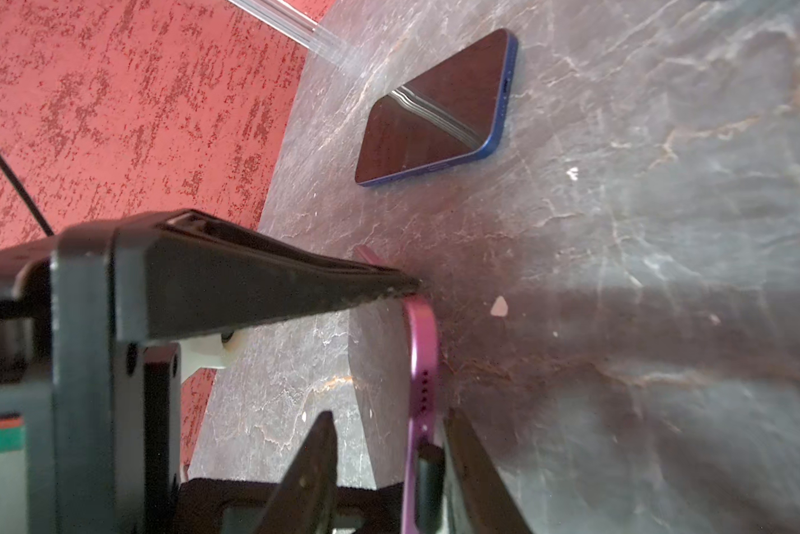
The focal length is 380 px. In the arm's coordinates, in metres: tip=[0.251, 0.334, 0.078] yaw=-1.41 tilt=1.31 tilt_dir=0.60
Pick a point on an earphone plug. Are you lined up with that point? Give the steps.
Earphone plug: pixel (429, 472)
Spot straight below the gripper: (386, 435)
Error right in the image: about -0.002 m
Error up in the image: about -0.008 m
Image right, in the arm's axes = (cos(yaw), sin(yaw)) = (cos(-1.41), sin(-1.41)) = (0.160, -0.987)
Image up, in the arm's axes = (-sin(yaw), cos(yaw)) = (0.987, 0.160)
Move = error right * image right + error up * image up = -0.002 * (0.160, -0.987) + (-0.008) * (0.987, 0.160) = (-0.008, 0.001) m
Goal = tip + move = (0.251, 0.334) + (-0.008, 0.001) = (0.243, 0.335) m
Length of the move = sqrt((-0.008)^2 + 0.001^2) = 0.008 m
Lined up (within 0.02 m)? 0.008 < 0.02, so yes
